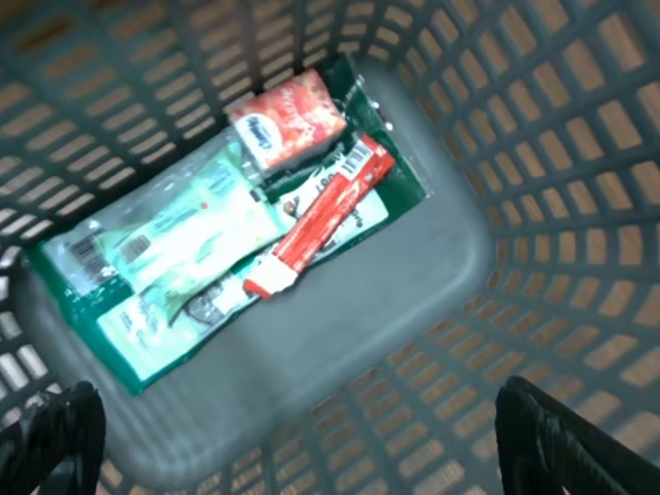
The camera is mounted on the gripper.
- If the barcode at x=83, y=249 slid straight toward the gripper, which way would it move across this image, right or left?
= right
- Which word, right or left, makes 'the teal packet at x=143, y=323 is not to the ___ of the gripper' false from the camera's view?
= left
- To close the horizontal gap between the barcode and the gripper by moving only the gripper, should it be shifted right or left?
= left
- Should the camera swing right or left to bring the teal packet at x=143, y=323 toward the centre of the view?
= left
